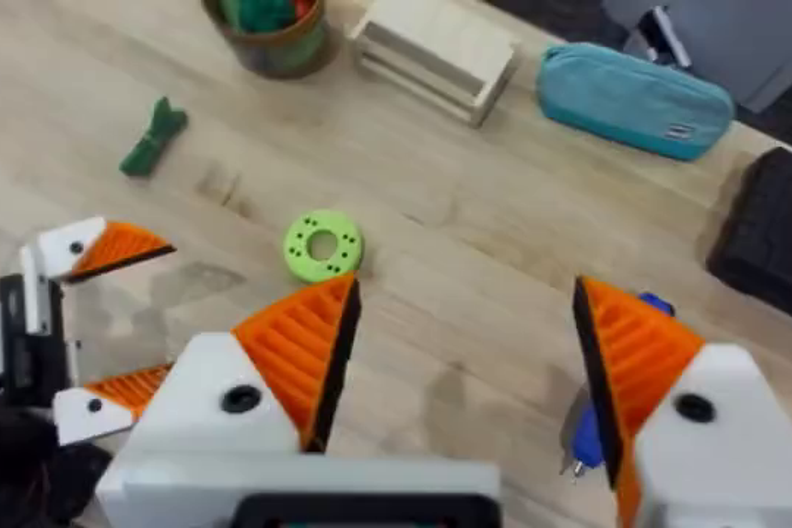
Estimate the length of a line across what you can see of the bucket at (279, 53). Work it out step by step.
Physical size ≈ 11.7 cm
Opposite edges: (225, 38), (326, 38)
Size in pixels = 326 − 225 = 101 px
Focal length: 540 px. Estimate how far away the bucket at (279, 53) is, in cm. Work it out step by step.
Distance from the camera = focal length × physical size ÷ size in pixels = 540 × 11.7 ÷ 101 = 62.6 cm
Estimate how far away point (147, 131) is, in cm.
64.1
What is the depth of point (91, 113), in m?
0.667
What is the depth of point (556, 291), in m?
0.641
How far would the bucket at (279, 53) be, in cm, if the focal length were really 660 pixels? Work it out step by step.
Distance from the camera = focal length × physical size ÷ size in pixels = 660 × 11.7 ÷ 101 = 76.5 cm
